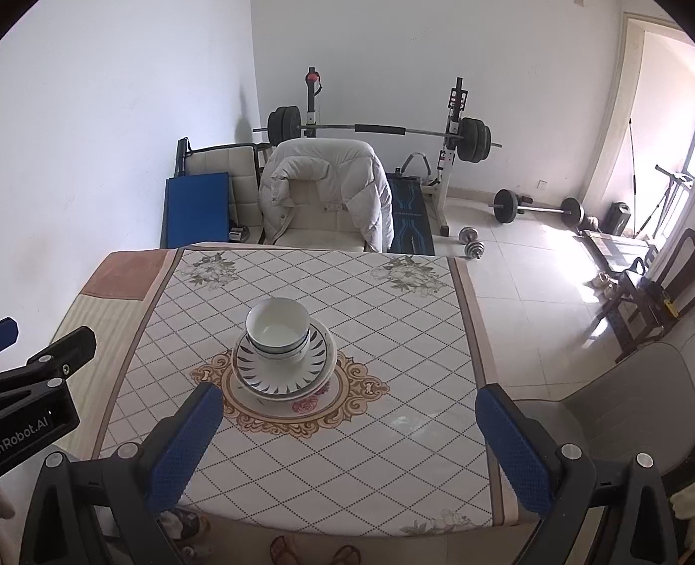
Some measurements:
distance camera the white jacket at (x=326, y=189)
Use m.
1.233 metres from the camera.

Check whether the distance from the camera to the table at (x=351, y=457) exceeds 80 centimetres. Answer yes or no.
No.

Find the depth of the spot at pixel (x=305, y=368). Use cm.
The depth is 55.0 centimetres.

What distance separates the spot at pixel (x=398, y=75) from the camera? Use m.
The spot at pixel (x=398, y=75) sits about 1.789 metres away.

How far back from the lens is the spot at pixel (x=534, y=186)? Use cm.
It's roughly 225.3 centimetres from the lens.

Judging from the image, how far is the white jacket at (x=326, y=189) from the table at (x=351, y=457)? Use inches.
~40.9 inches

